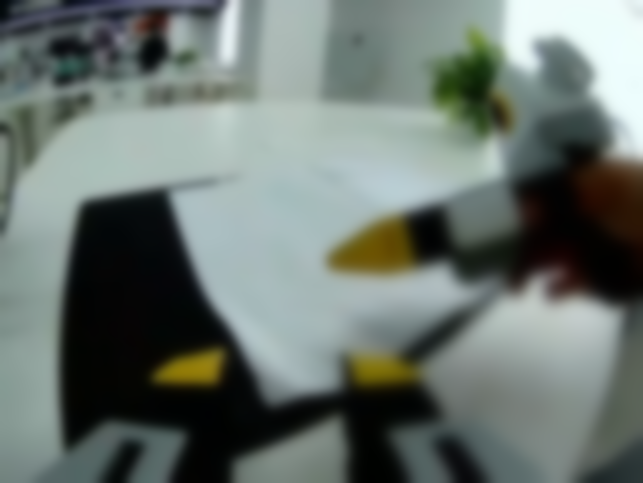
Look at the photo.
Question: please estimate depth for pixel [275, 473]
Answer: 0.12m.

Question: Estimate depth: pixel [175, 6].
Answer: 4.77m.

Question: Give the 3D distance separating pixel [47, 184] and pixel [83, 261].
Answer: 0.24m.

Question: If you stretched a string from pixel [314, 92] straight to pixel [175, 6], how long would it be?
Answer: 5.03m.

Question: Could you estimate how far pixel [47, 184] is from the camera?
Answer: 0.31m.

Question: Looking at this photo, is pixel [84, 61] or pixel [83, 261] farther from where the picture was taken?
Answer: Pixel [84, 61].

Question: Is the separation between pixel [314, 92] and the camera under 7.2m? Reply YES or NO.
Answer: YES.

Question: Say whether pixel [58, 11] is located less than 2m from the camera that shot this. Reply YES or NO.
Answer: NO.

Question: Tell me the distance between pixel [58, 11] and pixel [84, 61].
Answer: 2.22m.

